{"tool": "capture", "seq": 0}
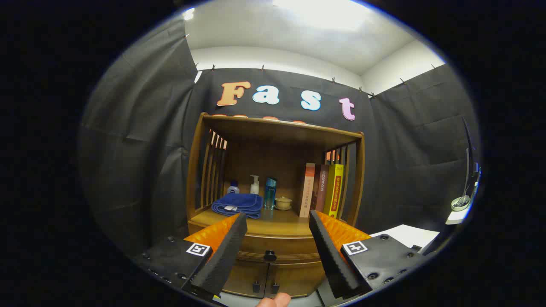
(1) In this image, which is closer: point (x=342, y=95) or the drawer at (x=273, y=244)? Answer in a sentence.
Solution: The drawer at (x=273, y=244) is closest.
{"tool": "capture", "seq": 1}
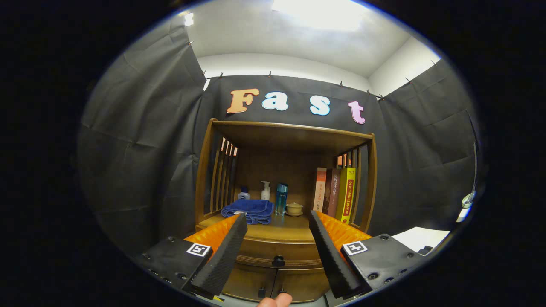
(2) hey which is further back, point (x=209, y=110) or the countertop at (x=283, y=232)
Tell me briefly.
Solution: Farther: point (x=209, y=110)
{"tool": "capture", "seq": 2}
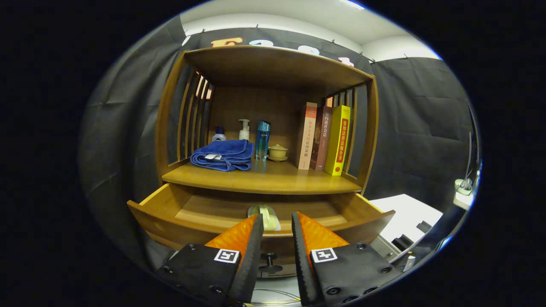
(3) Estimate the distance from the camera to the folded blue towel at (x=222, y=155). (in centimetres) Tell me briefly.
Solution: 41.7cm or so.
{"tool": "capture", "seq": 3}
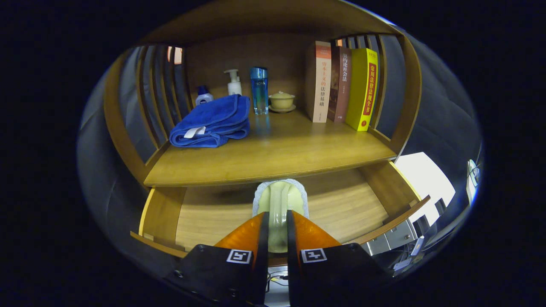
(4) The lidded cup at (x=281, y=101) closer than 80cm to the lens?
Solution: Yep
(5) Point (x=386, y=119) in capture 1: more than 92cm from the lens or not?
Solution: Yep
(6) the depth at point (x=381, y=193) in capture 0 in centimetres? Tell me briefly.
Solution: Approximately 117.2cm.
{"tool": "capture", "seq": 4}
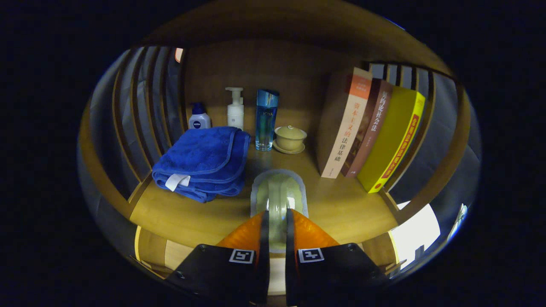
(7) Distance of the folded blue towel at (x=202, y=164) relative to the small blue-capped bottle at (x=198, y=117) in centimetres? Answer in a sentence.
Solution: My estimate is 21.2cm.
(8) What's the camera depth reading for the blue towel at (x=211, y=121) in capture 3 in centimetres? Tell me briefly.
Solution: Close to 27.7cm.
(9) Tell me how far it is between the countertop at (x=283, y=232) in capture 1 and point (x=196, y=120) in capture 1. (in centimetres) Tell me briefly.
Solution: About 129.8cm apart.
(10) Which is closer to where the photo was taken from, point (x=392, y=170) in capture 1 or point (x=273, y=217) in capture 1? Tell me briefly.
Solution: Should be point (x=273, y=217) in capture 1.
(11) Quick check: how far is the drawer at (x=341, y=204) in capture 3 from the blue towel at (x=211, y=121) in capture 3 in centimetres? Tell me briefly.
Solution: Best guess: 37.9cm.
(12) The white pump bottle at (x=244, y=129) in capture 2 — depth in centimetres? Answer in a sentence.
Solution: I'd estimate 61.2cm.
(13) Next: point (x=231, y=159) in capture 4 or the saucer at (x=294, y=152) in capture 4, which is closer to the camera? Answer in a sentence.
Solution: Pretty sure it's point (x=231, y=159) in capture 4.
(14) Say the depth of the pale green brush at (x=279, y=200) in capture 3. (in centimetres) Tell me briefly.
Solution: Somewhere near 15.3cm.
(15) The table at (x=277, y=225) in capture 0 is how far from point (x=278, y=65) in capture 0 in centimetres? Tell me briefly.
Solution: 220.3cm
